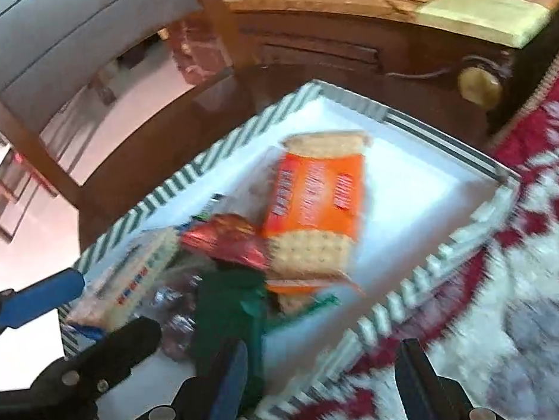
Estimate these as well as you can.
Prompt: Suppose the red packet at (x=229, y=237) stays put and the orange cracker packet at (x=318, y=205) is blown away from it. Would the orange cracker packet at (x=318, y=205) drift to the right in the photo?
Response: yes

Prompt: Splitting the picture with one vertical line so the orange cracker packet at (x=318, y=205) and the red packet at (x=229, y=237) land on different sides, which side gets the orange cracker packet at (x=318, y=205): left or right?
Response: right

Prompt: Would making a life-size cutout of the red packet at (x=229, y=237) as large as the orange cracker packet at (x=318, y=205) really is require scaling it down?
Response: no

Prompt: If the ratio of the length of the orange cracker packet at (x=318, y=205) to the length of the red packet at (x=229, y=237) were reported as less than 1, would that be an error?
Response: yes

